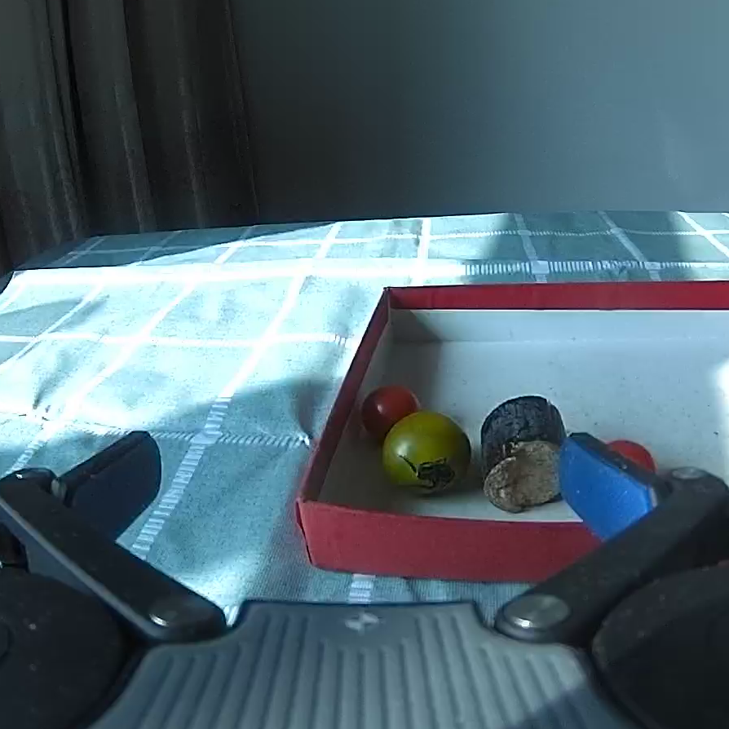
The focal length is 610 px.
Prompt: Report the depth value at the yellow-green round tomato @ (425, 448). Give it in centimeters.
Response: It's about 22.2 centimeters away.

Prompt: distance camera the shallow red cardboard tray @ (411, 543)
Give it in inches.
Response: Approximately 7.3 inches.

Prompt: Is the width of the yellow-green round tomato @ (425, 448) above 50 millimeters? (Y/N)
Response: N

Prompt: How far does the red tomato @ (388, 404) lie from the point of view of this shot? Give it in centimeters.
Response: Maybe 26.0 centimeters.

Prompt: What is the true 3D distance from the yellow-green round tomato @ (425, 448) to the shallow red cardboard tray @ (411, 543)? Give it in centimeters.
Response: I get 4.4 centimeters.

